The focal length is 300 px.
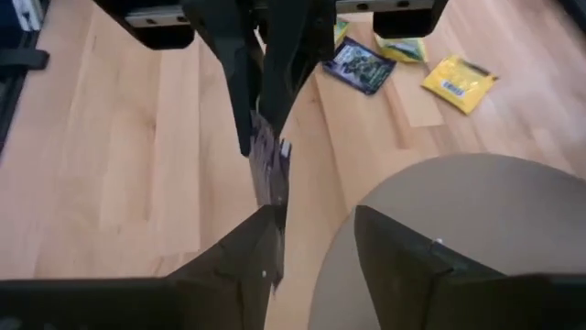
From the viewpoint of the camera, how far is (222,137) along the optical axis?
1.038 ft

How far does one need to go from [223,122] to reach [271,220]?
25.3cm

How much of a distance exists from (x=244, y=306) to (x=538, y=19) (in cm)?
57.1

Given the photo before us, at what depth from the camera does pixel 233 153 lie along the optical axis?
0.309 metres

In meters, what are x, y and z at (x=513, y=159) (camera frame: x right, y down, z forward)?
(0.242, -0.008, 0.320)

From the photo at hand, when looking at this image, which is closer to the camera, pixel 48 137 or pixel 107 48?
pixel 48 137

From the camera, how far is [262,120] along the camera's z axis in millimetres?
143

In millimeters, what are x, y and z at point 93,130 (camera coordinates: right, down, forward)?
(-209, -38, 314)

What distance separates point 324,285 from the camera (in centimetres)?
25.6

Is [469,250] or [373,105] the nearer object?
[469,250]

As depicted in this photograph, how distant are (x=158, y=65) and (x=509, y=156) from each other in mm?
414

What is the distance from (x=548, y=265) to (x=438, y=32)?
0.307 m

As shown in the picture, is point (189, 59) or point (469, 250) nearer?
point (469, 250)

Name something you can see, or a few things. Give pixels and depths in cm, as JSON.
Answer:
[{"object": "green-and-black sachet", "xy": [358, 62], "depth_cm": 36.7}]

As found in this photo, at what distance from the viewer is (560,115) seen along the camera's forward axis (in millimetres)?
349

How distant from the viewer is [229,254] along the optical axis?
0.067m

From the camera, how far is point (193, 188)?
0.951 feet

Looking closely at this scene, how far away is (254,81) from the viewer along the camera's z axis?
15.1 centimetres
